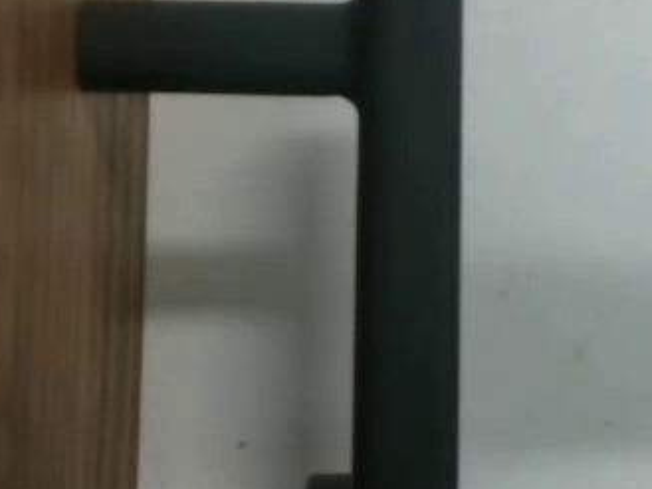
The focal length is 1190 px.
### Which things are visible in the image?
A dark bar with a side arm, a brown wood-grain surface and a pale surface are visible.

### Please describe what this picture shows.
The picture shows a close view of a dark bar with a side arm extending over a brown wood-grain edge, in front of a pale, lightly marked surface.

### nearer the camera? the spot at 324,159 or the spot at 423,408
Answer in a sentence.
Checking the spot at 324,159 against the spot at 423,408, the one with less depth is the spot at 423,408.

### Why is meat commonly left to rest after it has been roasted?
Resting helps the meat retain its juices when it is carved.

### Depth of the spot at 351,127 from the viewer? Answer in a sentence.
The spot at 351,127 lies at roughly 250 mm from the camera.

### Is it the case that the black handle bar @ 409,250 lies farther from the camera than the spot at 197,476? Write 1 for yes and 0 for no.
0

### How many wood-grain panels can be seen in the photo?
One panel

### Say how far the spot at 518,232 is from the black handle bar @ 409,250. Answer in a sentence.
A straight line from the spot at 518,232 to the black handle bar @ 409,250 would be 108 mm long.

